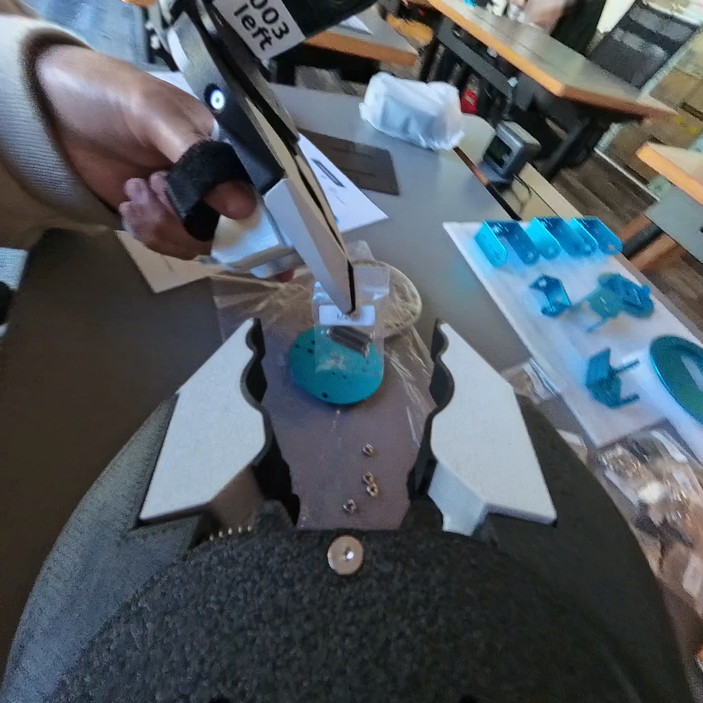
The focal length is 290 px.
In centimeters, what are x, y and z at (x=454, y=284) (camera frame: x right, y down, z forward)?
(12.2, -7.9, 34.7)

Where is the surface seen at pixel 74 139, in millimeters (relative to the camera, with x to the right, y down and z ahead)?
(-148, -113, 158)

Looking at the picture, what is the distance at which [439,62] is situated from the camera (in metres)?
2.199

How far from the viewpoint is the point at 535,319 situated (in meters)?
0.340

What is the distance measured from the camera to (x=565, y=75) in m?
1.190

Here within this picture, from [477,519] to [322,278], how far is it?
0.374 ft

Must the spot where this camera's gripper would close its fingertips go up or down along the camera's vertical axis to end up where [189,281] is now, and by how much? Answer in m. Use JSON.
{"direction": "up", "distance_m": 0.048}

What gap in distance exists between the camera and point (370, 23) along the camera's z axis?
0.938 metres

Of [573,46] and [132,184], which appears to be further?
[573,46]

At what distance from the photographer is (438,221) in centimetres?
41.2

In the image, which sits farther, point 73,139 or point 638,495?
point 638,495

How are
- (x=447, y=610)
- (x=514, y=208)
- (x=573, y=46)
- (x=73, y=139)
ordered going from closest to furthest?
(x=447, y=610) < (x=73, y=139) < (x=514, y=208) < (x=573, y=46)

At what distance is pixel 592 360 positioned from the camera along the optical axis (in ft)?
1.034

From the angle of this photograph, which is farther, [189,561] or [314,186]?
[314,186]

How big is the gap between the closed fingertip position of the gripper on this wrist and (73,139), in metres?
0.178

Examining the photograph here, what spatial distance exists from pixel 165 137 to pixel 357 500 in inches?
9.07

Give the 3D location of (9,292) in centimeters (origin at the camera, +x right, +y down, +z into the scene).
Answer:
(-27.9, -4.8, 24.0)

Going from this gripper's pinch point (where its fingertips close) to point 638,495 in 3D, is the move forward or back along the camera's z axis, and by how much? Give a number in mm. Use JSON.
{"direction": "forward", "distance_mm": 91}

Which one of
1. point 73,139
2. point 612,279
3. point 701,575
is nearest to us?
point 73,139

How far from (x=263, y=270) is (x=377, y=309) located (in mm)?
77

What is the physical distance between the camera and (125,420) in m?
0.195

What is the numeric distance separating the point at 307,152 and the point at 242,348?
42.3 cm

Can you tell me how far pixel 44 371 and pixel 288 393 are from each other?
163 mm

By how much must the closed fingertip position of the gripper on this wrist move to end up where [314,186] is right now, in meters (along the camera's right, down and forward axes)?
(-0.021, -0.081, 0.020)

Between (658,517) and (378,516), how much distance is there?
9.02 inches

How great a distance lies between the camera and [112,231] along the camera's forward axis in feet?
0.908

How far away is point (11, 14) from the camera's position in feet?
0.567
